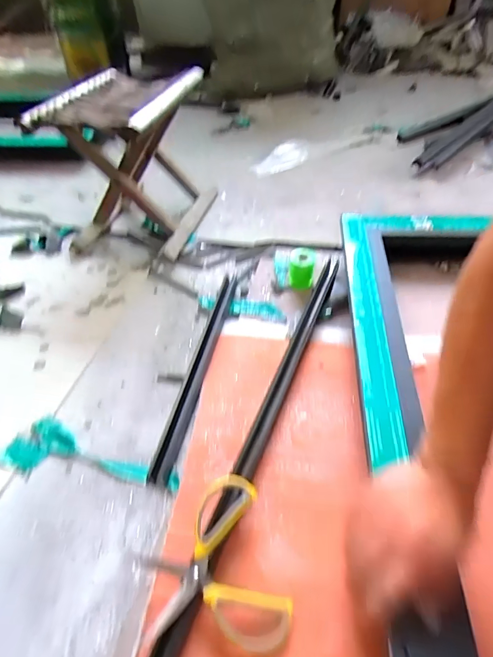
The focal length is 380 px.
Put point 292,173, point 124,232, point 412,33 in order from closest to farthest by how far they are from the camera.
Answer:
1. point 124,232
2. point 292,173
3. point 412,33

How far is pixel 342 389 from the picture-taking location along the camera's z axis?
21.40 inches

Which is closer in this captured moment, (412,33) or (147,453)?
(147,453)

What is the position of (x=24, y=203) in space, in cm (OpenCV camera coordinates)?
(-59.4, -33.4, 100.7)

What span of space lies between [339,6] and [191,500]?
2.280 m

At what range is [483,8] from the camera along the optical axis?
6.698ft

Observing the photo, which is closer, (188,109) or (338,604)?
(338,604)

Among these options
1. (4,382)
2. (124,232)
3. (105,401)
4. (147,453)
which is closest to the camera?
(147,453)

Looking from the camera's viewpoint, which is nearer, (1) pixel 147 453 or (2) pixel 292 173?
(1) pixel 147 453

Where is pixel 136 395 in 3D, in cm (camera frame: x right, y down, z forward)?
(-16.6, 10.1, 56.8)

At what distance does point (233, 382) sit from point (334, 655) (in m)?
0.326

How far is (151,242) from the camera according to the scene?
2.750ft

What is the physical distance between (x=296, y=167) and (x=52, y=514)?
3.168 feet

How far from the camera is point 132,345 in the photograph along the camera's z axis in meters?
0.629

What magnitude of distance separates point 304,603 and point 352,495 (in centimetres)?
12.4

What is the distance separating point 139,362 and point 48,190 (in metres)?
0.697

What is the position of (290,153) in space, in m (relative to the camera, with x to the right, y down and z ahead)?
(0.128, -0.515, 1.107)

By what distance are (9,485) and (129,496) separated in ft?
0.537

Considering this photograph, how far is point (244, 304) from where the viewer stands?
2.240 ft

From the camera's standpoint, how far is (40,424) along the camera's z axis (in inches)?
21.12

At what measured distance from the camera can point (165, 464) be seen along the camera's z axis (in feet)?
1.602

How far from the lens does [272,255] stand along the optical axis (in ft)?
2.574

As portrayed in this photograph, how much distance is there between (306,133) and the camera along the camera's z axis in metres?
1.316
